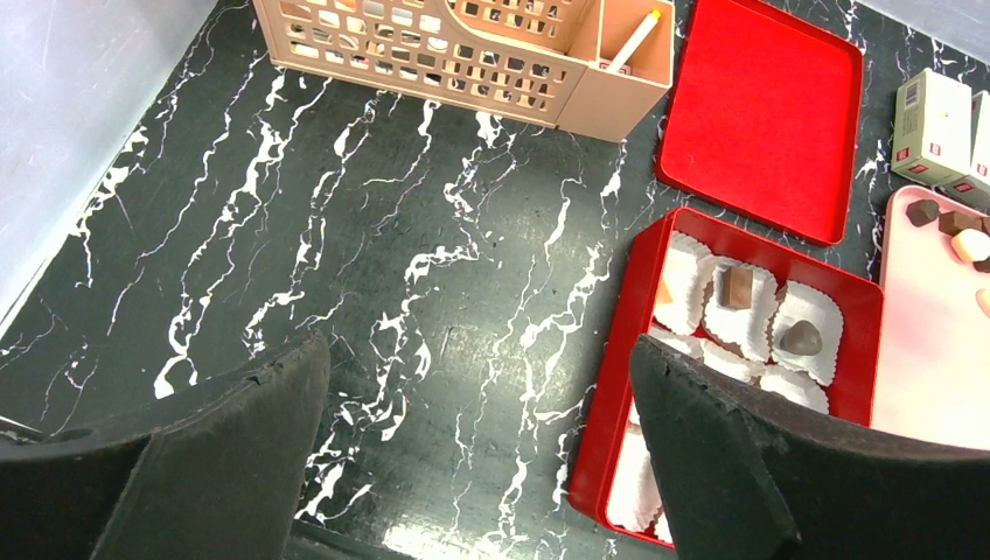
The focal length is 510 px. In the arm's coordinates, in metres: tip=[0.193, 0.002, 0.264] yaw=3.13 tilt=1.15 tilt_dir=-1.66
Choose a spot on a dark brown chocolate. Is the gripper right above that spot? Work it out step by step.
Dark brown chocolate: pixel (737, 277)
Going straight down, the gripper lands at: (420, 392)
Error right in the picture ≈ 0.271 m
Error up in the picture ≈ 0.101 m
Picture right, in the arm's axes = (cos(yaw), sin(yaw)) = (cos(3.13), sin(3.13)) = (-1.000, 0.012)
Picture up, in the arm's axes = (-sin(yaw), cos(yaw)) = (-0.012, -1.000)
Move = error right · picture right + error up · picture up = 0.271 · (-1.000, 0.012) + 0.101 · (-0.012, -1.000) = (-0.272, -0.098) m
New position = tip + move = (0.193, 0.002) + (-0.272, -0.098) = (-0.079, -0.096) m
Length of the move = √((-0.272)² + (-0.098)²) = 0.289 m
Lined up (within 0.02 m)? 0.289 ≥ 0.02, so no
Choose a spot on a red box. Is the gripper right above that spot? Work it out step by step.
Red box: pixel (857, 294)
Going straight down, the gripper lands at: (420, 392)
Error right in the picture ≈ 0.367 m
Error up in the picture ≈ 0.084 m
Picture right, in the arm's axes = (cos(yaw), sin(yaw)) = (cos(3.13), sin(3.13)) = (-1.000, 0.012)
Picture up, in the arm's axes = (-sin(yaw), cos(yaw)) = (-0.012, -1.000)
Move = error right · picture right + error up · picture up = 0.367 · (-1.000, 0.012) + 0.084 · (-0.012, -1.000) = (-0.368, -0.080) m
New position = tip + move = (0.193, 0.002) + (-0.368, -0.080) = (-0.175, -0.078) m
Length of the move = √((-0.368)² + (-0.080)²) = 0.377 m
Lined up (within 0.02 m)? 0.377 ≥ 0.02, so no
